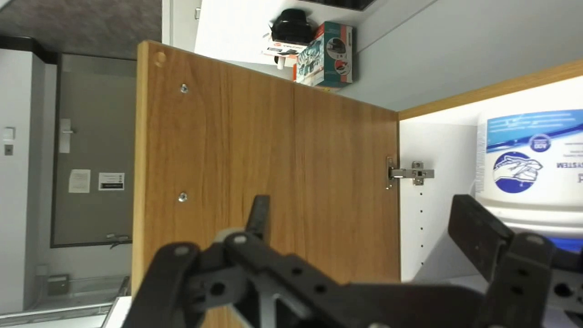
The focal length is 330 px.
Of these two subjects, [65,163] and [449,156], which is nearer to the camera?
[449,156]

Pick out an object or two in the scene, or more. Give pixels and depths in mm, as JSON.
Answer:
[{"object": "white tub", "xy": [524, 196], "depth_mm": 405}, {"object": "hinge", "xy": [405, 173], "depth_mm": 546}]

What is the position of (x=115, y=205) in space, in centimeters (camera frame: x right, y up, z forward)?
(-215.0, -50.0, 405.2)

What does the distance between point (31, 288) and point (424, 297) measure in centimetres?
476.8

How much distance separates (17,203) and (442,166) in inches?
174.36

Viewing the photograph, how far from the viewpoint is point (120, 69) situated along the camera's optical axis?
13.911 feet

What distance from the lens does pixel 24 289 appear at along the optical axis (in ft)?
11.560

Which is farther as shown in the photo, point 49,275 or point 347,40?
point 49,275

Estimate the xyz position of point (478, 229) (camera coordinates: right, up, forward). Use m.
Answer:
(0.075, -0.026, 0.134)

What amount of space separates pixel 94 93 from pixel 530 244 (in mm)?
4818

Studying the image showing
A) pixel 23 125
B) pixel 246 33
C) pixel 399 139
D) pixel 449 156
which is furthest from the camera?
pixel 23 125

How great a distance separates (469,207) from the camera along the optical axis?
142mm

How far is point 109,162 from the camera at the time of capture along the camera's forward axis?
13.323ft

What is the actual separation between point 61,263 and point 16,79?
7.002 feet

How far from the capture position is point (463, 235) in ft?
0.479

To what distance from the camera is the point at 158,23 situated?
135.16 inches

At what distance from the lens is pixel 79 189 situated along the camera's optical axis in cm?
395.7

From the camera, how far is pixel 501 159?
16.99 inches
